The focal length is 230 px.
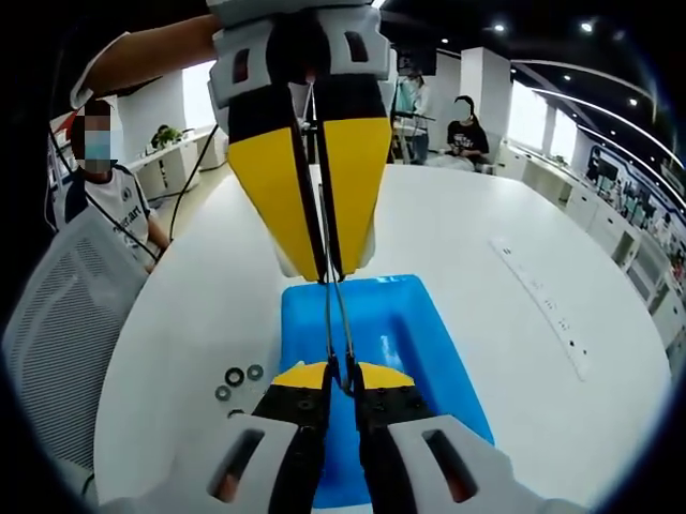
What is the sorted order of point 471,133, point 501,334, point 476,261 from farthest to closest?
point 471,133 → point 476,261 → point 501,334

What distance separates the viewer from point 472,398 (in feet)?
0.360

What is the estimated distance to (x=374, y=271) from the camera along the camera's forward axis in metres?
0.282

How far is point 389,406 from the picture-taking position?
6.6cm

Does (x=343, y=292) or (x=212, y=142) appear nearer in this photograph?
(x=343, y=292)

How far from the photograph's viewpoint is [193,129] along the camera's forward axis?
3.069 meters

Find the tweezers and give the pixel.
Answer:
[333, 315]

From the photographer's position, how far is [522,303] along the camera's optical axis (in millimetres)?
234

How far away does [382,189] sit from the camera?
498 millimetres

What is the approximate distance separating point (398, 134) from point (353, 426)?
2285mm

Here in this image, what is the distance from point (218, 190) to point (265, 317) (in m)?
0.465

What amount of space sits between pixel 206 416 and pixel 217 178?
12.045ft

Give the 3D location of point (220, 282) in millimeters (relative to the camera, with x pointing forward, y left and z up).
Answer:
(259, 160, -27)

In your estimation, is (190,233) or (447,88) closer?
(190,233)

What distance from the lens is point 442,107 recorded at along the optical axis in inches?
117.54

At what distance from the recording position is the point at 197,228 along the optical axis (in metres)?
0.364

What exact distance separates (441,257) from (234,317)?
0.921 ft

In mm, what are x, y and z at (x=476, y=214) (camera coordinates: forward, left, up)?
(424, -283, 101)
